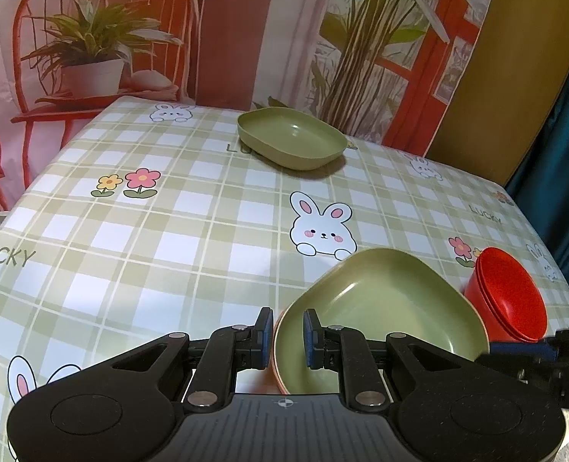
As far as I can tell, the tabletop located at (x=176, y=226) is 10.3 inches from the camera.
The green plate located at (x=383, y=294) and the tabletop located at (x=176, y=226) are 7.7 inches apart.
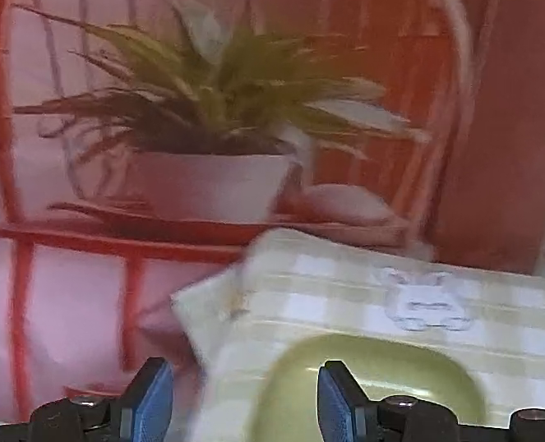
As far as I can tell, the printed backdrop located at (x=220, y=43) is 19.0 inches from the camera.
The shallow pale green plate located at (x=294, y=412) and the point at (x=145, y=29) are 12.5 inches apart.
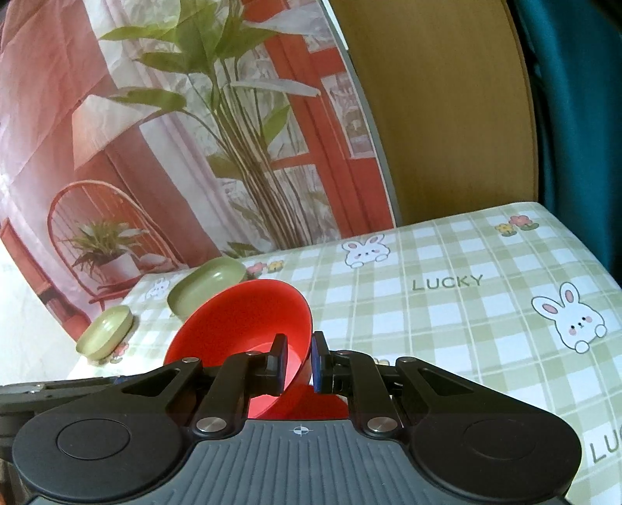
As far as I can tell, the bench located at (x=447, y=311) is 11.6 inches from the camera.
The point at (x=453, y=263) and the bench located at (x=447, y=311) are 3.6 inches apart.
